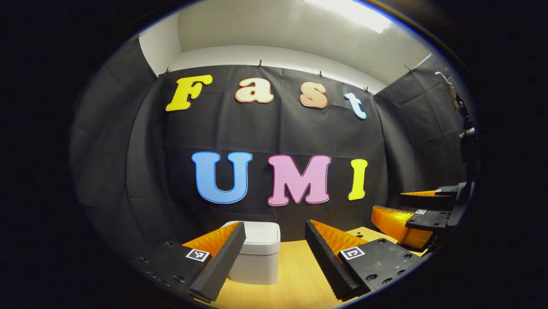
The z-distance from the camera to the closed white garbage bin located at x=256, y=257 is 11 in.
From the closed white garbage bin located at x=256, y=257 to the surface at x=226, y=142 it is 24 in.
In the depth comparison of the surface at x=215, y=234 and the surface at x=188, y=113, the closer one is the surface at x=215, y=234.
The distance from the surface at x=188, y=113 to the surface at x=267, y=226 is 31 in.
